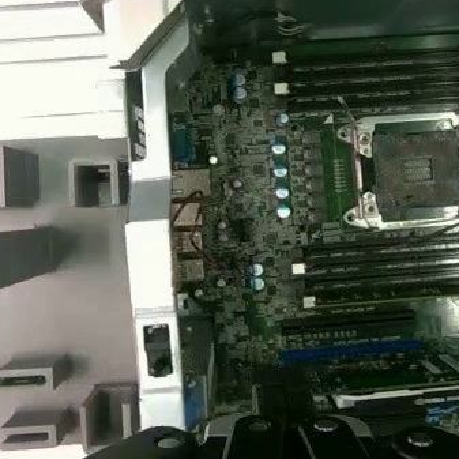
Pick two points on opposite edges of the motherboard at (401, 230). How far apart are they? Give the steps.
Actual span ≈ 23.4 cm
Edge pixels: (392, 39), (411, 413)
Span in the image = sqrt((411 - 392)^2 + (413 - 39)^2) = 374 px
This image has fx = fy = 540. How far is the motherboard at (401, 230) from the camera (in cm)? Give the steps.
Distance = focal length * actual span / span in the image = 540 * 23.4 / 374 = 33.8 cm
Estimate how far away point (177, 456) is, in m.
0.101
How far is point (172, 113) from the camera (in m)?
0.341
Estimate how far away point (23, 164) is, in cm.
35.5
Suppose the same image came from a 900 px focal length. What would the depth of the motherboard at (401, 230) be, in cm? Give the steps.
Distance = focal length * actual span / span in the image = 900 * 23.4 / 374 = 56.3 cm
